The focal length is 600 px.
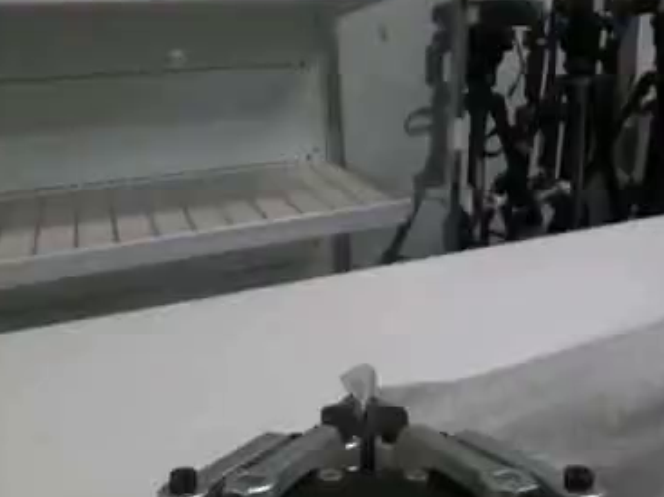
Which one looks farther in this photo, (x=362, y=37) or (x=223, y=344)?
(x=362, y=37)

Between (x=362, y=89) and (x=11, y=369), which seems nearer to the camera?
(x=11, y=369)

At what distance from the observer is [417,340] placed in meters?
0.455

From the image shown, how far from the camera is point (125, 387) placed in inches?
16.00

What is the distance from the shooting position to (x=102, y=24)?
1.103m

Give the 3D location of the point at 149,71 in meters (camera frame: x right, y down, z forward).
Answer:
(-0.353, -0.341, 1.157)

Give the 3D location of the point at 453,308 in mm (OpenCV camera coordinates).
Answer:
(102, 51, 506)

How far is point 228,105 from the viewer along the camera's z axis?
1232 mm

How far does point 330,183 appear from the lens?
46.45 inches

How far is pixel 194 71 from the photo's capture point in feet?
3.894

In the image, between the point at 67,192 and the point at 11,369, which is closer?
the point at 11,369

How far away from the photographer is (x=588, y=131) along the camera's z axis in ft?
4.730

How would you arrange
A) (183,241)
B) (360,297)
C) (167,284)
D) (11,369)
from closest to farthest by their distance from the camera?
(11,369)
(360,297)
(183,241)
(167,284)

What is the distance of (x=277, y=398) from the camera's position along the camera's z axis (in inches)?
15.35

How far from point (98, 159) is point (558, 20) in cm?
94.4

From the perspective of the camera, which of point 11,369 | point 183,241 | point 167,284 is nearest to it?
point 11,369

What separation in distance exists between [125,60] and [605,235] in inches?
35.62

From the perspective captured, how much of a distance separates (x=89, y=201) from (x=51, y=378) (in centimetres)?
73.6

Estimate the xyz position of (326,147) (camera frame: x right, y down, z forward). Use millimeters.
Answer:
(-13, -223, 1330)

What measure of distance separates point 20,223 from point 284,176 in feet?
1.634

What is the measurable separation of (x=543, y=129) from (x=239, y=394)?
3.459 feet

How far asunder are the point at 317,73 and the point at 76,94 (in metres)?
0.483

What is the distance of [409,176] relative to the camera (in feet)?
4.571
